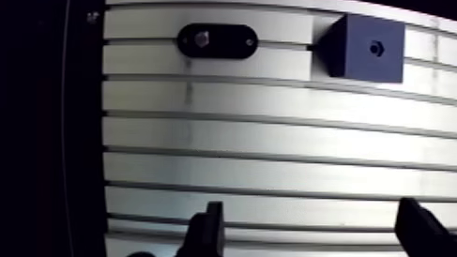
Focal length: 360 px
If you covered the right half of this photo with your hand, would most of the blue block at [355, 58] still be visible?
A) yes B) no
B
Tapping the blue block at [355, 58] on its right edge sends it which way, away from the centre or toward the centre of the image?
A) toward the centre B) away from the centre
A
